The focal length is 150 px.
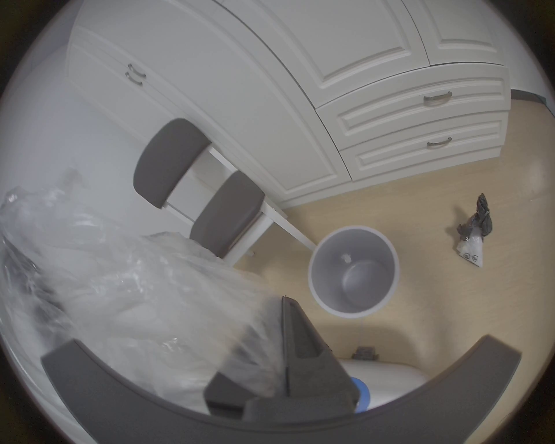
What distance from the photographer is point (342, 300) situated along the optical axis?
45.2 cm

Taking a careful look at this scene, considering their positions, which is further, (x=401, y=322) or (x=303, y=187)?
(x=303, y=187)

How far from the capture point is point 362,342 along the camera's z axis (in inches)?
14.92

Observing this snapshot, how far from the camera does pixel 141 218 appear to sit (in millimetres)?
735

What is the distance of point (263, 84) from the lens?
361mm

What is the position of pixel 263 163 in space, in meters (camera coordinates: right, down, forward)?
(-0.063, -0.273, 0.661)

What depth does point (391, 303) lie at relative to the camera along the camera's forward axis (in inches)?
15.24

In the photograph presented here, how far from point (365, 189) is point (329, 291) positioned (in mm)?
518

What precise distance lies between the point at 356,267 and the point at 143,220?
118.0cm

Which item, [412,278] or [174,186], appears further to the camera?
[174,186]

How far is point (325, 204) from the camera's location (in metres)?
0.79

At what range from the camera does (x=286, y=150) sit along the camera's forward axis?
1.902 ft

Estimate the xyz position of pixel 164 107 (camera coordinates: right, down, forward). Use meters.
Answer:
(-0.472, -0.481, 0.434)

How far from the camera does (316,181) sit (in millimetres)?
700

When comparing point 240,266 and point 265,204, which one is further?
point 240,266

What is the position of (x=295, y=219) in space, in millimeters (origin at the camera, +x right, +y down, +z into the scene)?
(106, -21, 881)

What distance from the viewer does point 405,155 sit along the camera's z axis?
1.472 feet

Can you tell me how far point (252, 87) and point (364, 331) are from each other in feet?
2.88

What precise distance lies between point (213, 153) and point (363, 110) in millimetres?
587

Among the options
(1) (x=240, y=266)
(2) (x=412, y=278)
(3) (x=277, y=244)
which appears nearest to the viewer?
(2) (x=412, y=278)

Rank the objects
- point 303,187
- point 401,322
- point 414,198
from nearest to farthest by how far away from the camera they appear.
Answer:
point 401,322 → point 414,198 → point 303,187

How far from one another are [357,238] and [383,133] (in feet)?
1.25

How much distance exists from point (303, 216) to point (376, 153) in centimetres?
49.1
